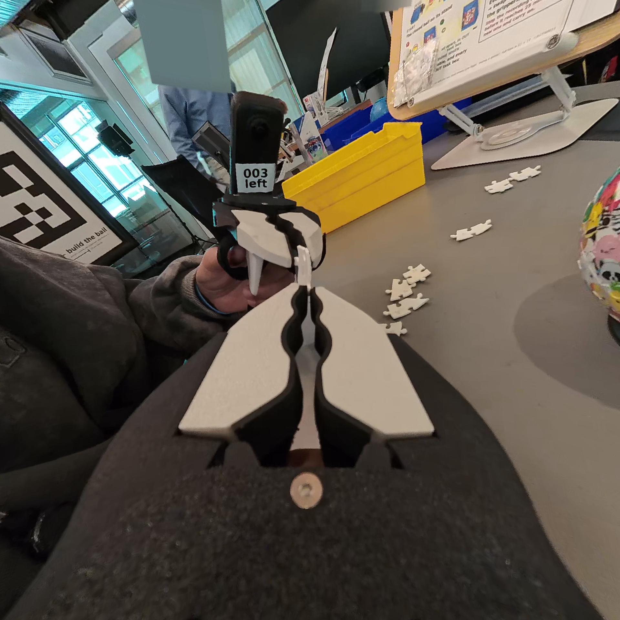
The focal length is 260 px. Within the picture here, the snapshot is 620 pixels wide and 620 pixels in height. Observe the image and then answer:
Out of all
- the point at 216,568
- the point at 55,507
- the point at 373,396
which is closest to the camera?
the point at 216,568

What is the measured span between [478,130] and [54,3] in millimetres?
5520

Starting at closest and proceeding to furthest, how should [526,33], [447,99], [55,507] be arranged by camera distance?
1. [55,507]
2. [526,33]
3. [447,99]

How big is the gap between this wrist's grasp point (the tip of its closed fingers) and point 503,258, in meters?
0.242

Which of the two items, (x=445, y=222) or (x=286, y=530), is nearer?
(x=286, y=530)

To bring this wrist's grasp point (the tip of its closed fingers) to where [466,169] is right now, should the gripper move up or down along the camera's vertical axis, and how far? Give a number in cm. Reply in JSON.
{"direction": "up", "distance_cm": 24.3}

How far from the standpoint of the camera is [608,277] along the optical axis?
0.131 meters

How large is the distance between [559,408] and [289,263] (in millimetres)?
188

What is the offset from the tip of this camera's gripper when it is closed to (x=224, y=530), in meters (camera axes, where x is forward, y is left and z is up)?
(-0.099, 0.014, -0.047)

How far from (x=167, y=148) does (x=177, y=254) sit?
1875mm

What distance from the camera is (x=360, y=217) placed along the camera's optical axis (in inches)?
20.86

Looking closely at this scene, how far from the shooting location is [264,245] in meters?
0.173

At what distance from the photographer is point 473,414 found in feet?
0.222

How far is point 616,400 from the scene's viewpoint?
0.149 meters

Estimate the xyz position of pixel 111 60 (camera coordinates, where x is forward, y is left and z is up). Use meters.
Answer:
(3.786, 2.884, 3.626)

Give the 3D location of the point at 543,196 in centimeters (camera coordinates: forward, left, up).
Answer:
(31.4, -28.1, 13.6)

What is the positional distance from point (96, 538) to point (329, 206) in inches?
20.56

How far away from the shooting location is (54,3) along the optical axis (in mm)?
3174

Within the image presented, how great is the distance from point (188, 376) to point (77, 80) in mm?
5427

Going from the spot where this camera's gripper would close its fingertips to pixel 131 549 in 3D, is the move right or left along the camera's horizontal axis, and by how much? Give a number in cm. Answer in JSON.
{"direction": "left", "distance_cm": 2.8}

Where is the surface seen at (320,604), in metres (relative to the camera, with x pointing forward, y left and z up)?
(0.037, -0.002, -0.042)

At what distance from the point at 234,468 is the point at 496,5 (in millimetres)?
580

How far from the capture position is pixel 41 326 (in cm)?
25.7

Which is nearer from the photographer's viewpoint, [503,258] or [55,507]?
[55,507]

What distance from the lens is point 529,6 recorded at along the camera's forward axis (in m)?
0.315

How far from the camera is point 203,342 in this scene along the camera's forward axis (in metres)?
0.360

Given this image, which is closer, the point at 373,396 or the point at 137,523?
the point at 137,523
